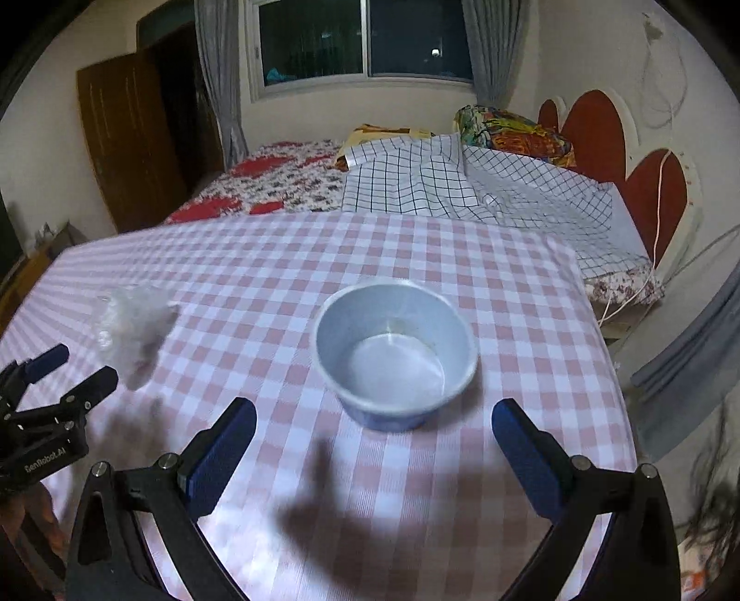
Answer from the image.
* **plastic bag visible:** Yes
* **the spot at (x=469, y=242) distance from viewpoint:** 28 centimeters
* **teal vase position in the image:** Can't see any teal vase
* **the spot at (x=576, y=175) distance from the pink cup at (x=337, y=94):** Not found
